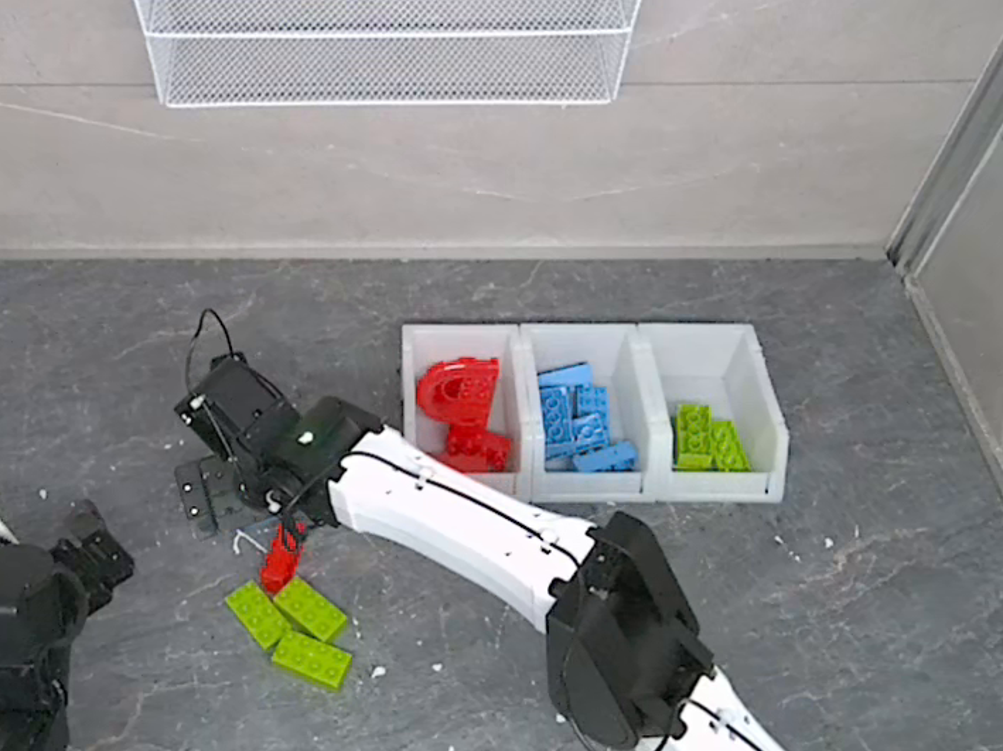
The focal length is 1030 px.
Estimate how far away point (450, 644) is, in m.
0.927
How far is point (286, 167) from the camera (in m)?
1.182
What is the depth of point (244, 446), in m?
0.766
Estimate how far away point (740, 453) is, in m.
1.045
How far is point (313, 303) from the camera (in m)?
1.189
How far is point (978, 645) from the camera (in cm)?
93.5
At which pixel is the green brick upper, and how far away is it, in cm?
(297, 598), 93.5 cm
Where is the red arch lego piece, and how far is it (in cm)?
(459, 391), 104.5 cm
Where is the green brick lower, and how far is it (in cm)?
(330, 666), 89.6 cm
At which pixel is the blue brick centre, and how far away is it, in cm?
(563, 427), 100.5 cm
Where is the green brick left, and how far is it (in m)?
(258, 613), 0.935 m
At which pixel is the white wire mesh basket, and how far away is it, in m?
(539, 23), 0.899 m
